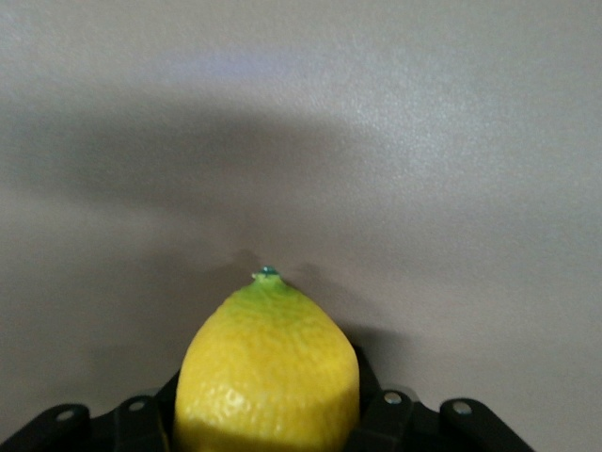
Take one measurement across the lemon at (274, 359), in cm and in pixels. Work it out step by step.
Physical size: about 5.4 cm
Endpoints: (184, 359), (356, 359)
Apparent size = 356 - 184 = 172 px
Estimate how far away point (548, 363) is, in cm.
14.7
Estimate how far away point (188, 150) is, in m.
0.126
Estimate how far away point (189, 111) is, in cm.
12.3
